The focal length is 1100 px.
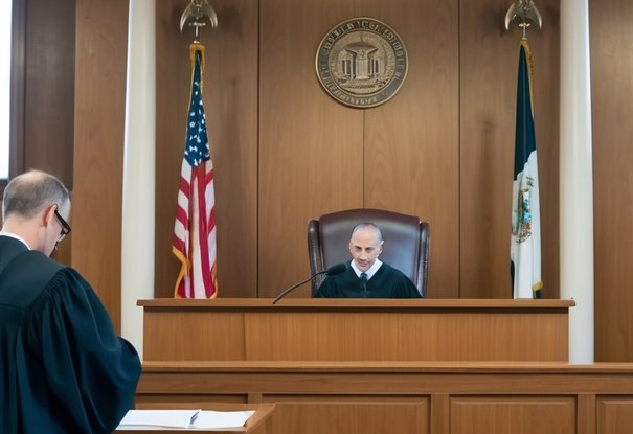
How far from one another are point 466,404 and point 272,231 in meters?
3.23

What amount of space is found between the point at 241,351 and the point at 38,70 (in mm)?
3751

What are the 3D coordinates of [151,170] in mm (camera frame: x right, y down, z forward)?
(-1120, -312, 7492)

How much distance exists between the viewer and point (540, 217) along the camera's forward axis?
7.57m

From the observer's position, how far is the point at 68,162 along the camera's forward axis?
26.8 feet

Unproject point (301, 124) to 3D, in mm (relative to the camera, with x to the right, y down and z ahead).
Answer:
(-104, -661, 7907)

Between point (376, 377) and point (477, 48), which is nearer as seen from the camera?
point (376, 377)

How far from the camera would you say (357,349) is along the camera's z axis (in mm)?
5211

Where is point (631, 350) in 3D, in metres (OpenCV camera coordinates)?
(2.17, 0.92, 7.50)

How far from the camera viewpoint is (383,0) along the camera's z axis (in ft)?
26.0

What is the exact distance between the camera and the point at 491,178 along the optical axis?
7837 millimetres

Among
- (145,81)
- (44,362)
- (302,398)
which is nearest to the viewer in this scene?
(44,362)

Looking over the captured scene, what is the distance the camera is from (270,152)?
7904 mm

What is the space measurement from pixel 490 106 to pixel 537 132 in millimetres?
387

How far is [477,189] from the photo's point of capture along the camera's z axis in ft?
25.7

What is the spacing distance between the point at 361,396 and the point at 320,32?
369cm

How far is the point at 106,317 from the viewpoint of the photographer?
2.93 m

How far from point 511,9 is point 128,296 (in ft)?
10.6

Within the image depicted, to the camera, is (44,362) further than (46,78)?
No

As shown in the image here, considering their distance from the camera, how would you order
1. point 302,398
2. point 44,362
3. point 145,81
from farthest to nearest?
1. point 145,81
2. point 302,398
3. point 44,362

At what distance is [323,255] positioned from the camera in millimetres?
6960

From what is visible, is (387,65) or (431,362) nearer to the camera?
(431,362)

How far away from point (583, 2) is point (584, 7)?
0.04 meters
